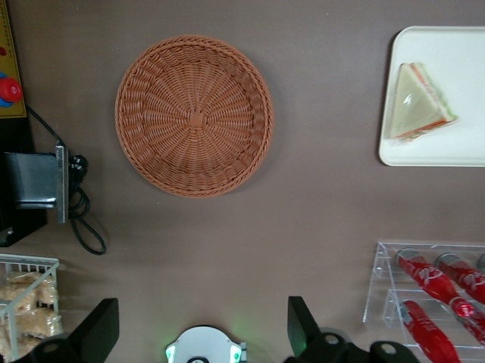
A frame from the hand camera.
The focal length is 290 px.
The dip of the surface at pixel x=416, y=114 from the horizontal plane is 56 deg.
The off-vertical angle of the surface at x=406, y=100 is 87 deg.
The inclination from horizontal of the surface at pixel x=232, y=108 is 5 deg.
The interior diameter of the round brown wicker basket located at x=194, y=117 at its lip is 0.275 meters.
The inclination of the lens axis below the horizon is 76 deg.
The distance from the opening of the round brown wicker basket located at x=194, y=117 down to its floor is 0.045 meters.
